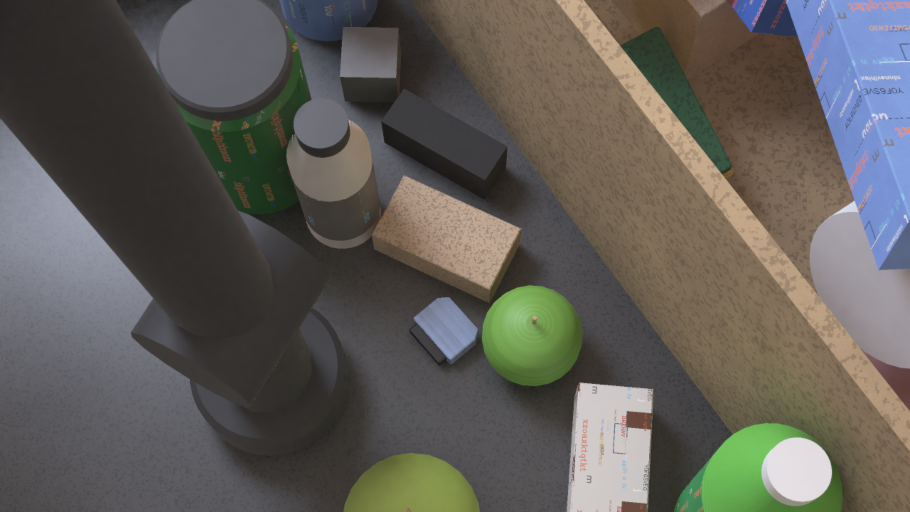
What's the as-the-crow-flies distance from the block at <370, 64> to the bottle at <766, 475>?

38.1 centimetres

What's the as-the-crow-flies distance from the point at <150, 191> to the jar at <237, 94>?

24.0 centimetres

What's the as-the-crow-flies distance from the point at <636, 244> to the point at <463, 204>?

12.0 centimetres

What's the as-the-crow-flies distance from the point at <123, 174> to the point at <402, 294>?

38.6 centimetres

